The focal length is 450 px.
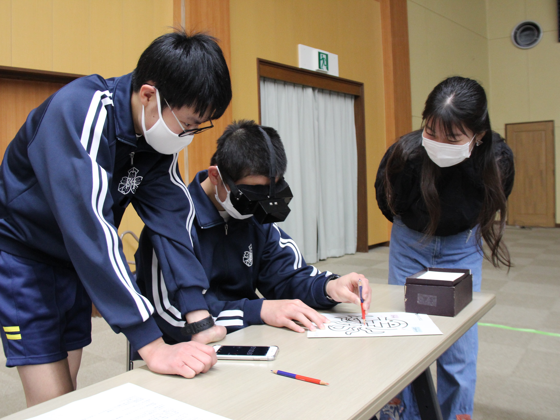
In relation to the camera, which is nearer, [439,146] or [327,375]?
[327,375]

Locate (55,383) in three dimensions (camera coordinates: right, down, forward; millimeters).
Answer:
(-499, 386, 1002)

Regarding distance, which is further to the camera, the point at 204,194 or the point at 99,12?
the point at 99,12

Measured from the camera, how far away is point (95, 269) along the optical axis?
80 cm

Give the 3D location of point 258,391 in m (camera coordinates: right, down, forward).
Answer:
(-0.04, 0.32, 0.79)

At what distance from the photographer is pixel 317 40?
206 inches

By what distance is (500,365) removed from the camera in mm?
2458

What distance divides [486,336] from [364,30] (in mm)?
4446

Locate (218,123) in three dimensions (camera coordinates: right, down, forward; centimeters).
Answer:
(-54, -76, 399)

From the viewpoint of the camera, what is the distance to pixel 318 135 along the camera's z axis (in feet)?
17.8

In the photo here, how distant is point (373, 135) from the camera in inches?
245

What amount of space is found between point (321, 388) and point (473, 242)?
105 cm

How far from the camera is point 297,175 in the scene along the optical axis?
16.6 ft

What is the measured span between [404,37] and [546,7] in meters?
4.03

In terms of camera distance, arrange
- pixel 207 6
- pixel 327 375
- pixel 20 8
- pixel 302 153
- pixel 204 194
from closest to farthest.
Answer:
pixel 327 375
pixel 204 194
pixel 20 8
pixel 207 6
pixel 302 153

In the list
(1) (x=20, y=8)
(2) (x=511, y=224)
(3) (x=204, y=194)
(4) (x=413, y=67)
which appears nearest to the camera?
(3) (x=204, y=194)

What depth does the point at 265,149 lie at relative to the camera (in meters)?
1.29

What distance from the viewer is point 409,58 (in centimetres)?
674

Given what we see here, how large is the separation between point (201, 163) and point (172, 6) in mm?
1301

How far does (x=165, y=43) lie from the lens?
95cm

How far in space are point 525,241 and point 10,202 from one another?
7.50 m

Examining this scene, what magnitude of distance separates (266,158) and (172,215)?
12.5 inches
